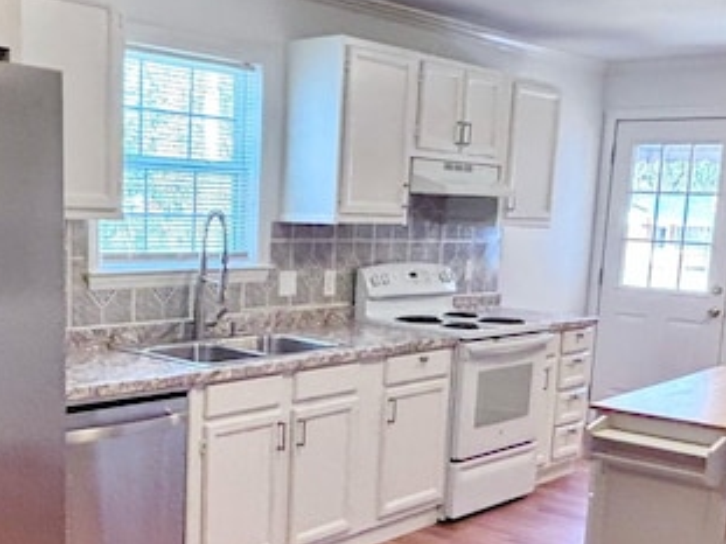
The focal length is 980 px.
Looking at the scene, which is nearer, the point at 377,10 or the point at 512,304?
the point at 377,10

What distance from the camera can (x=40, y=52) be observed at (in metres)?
3.03

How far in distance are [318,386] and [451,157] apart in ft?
5.41

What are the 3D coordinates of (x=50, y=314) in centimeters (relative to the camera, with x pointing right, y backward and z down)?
(-81, -248, 11)

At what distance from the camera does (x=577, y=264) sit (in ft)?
21.9

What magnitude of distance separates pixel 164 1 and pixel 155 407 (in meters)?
1.66

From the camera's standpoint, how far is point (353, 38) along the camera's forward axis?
4.45 metres

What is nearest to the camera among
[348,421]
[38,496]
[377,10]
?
[38,496]

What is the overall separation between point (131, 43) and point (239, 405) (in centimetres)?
143

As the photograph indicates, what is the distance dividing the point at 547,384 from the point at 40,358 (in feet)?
10.5

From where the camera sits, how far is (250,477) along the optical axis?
3452mm

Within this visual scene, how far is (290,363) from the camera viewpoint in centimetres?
353

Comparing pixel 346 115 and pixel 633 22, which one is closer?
pixel 346 115

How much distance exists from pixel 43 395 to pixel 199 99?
190 centimetres

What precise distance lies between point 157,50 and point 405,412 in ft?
5.79

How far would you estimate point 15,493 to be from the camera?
2.43m

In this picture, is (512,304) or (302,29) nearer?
(302,29)

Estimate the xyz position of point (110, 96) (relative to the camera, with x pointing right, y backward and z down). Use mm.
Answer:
(-826, -3234, -568)

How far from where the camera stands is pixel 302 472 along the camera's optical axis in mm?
3666

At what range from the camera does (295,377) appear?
141 inches

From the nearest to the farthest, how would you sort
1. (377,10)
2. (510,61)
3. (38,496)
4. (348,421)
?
(38,496), (348,421), (377,10), (510,61)

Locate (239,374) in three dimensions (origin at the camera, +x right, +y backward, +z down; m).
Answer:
(-0.43, -3.35, 0.35)

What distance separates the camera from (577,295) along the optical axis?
672 centimetres
